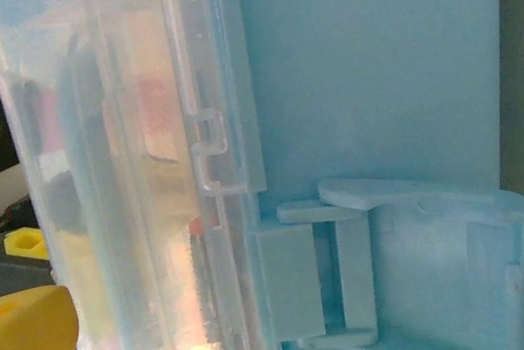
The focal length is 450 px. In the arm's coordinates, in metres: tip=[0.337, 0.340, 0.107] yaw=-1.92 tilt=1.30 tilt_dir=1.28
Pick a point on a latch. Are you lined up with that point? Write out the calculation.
Latch: pixel (319, 263)
Where the gripper would land, going straight down: (297, 308)
Gap right in the image ≈ -0.001 m
Gap up in the image ≈ 0.009 m
Image right, in the arm's axes = (cos(yaw), sin(yaw)) = (cos(-1.92), sin(-1.92)) = (-0.342, -0.940)
Image up, in the arm's axes = (-sin(yaw), cos(yaw)) = (0.940, -0.342)
Move = gap right · image right + gap up · image up = -0.001 · (-0.342, -0.940) + 0.009 · (0.940, -0.342) = (0.009, -0.002) m
Target = tip + move = (0.337, 0.340) + (0.009, -0.002) = (0.346, 0.338) m
Length of the move = √(0.009² + (-0.002)²) = 0.009 m
Lined up (within 0.02 m)? 0.009 < 0.02, so yes
